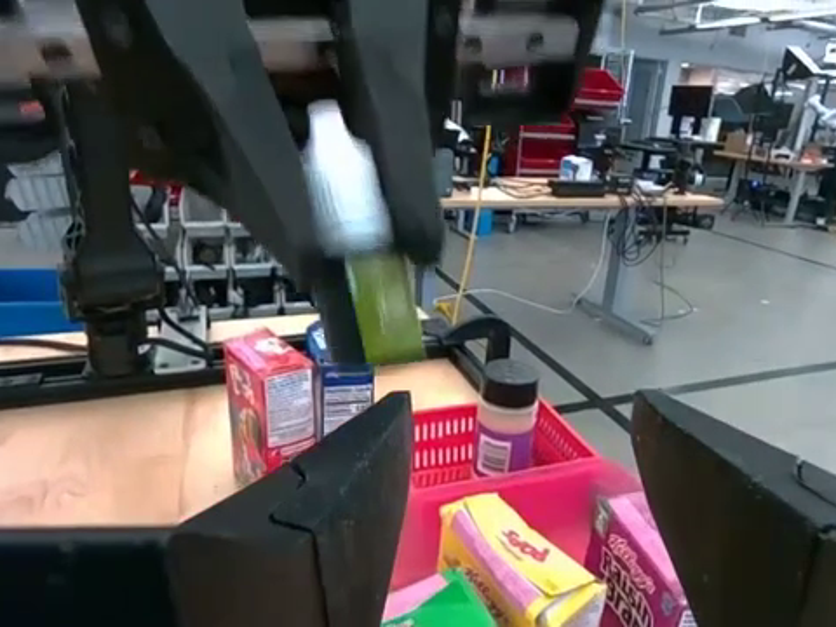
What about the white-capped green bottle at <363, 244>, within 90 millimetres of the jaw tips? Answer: Yes.
